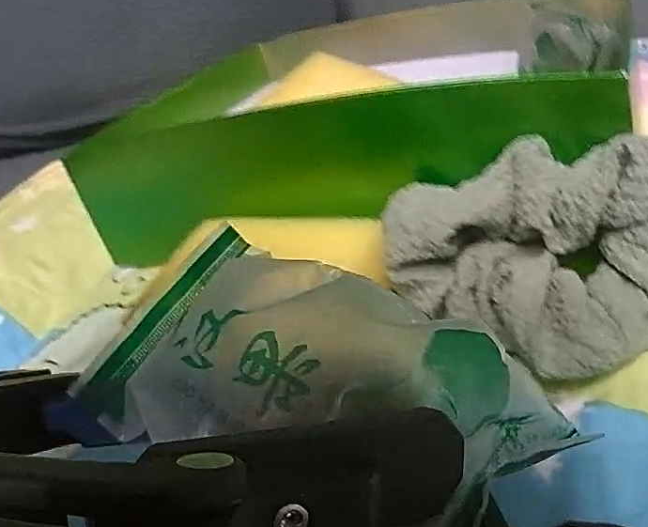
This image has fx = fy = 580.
the point at (541,287) depth estimate - 13.6 centimeters
closest between the point at (28,257) and the point at (532,485) - the point at (532,485)
depth to the point at (35,72) - 55.9 centimeters
the point at (18,390) distance from lens - 11.5 centimeters
camera range to the point at (464,103) - 16.1 centimeters
sensor-to-point at (353,444) distance - 7.3 centimeters
